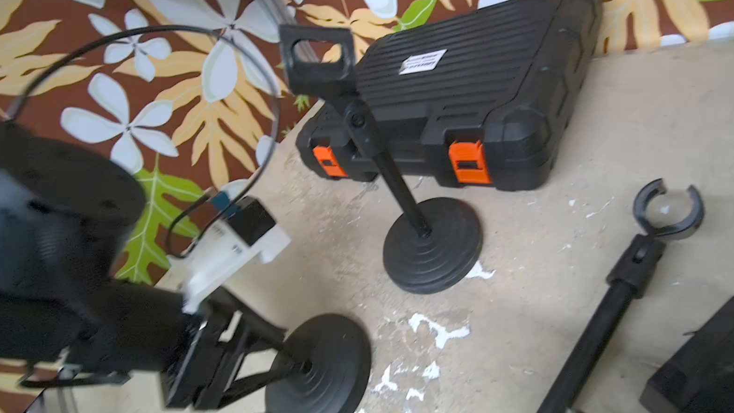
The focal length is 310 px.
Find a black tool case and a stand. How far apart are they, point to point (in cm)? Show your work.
Black tool case: pixel (472, 119), depth ≈ 30.7 cm
Stand: pixel (435, 238), depth ≈ 32.0 cm
Difference across the image ≈ 11.3 cm
Depth difference = 32.0 − 30.7 = 1.3 cm
Total distance = √(difference across the image² + depth difference²) = √(11.3² + 1.3²) = 11.4 cm
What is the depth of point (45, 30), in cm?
45.2
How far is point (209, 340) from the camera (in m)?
0.22
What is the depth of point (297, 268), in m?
0.42
